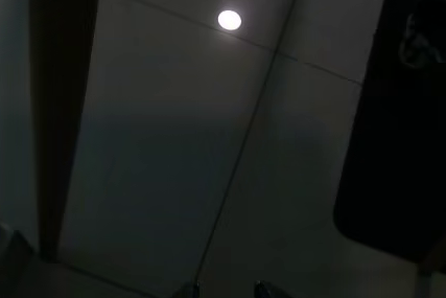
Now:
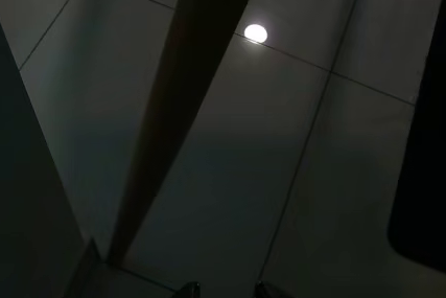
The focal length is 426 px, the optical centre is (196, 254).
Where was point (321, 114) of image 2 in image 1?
[264, 96]
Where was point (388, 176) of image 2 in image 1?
[333, 157]
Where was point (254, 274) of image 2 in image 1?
[192, 262]
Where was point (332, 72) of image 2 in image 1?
[276, 53]
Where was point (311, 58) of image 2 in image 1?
[254, 38]
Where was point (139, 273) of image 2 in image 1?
[71, 265]
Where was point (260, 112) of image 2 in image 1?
[200, 95]
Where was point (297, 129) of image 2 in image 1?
[238, 111]
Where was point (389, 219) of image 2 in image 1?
[333, 200]
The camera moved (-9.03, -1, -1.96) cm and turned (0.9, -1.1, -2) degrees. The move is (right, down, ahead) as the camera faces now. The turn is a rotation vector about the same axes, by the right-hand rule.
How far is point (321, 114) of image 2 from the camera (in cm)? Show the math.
In image 1: (264, 96)
Lens distortion: small
Without the rotation = (264, 96) rotated by (-0.9, 1.1, 2) degrees = (277, 106)
Shift in x = 277 - 321 = -44 px
Pixels from centre = 277 - 196 = 81 px
Depth = (focal length * move right - pixels from centre * move ahead) / shift = (426 * (-9.03) - 81 * (-1.96)) / (-44) = (-3846.78 - (-158.76)) / (-44) = -3688.02 / (-44) = 83.8 cm
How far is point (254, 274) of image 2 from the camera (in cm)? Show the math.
In image 1: (192, 262)
Lens distortion: small
Without the rotation = (192, 262) rotated by (-0.9, 1.1, 2) degrees = (200, 269)
Shift in x = 200 - 254 = -54 px
Pixels from centre = 200 - 196 = 4 px
Depth = (focal length * move right - pixels from centre * move ahead) / shift = (426 * (-9.03) - 4 * (-1.96)) / (-54) = (-3846.78 - (-7.84)) / (-54) = -3838.94 / (-54) = 71.1 cm
